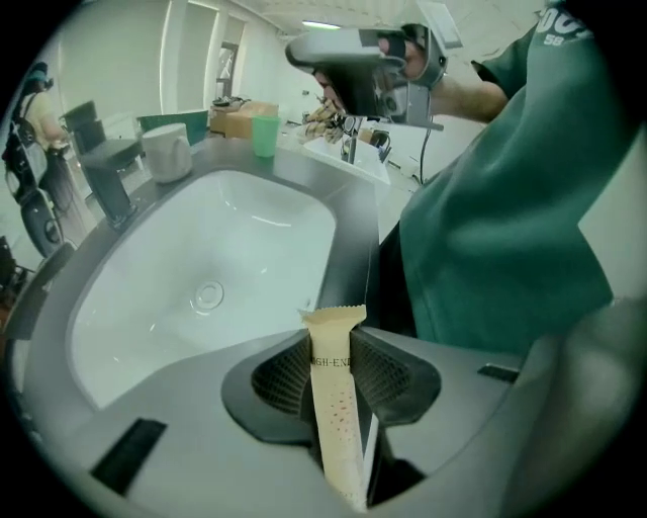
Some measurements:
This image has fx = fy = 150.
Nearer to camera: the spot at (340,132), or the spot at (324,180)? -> the spot at (324,180)
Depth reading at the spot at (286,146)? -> around 159.8 cm
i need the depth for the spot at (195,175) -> around 22.5 cm
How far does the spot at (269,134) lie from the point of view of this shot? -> around 29.6 cm
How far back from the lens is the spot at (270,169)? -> around 31.2 cm
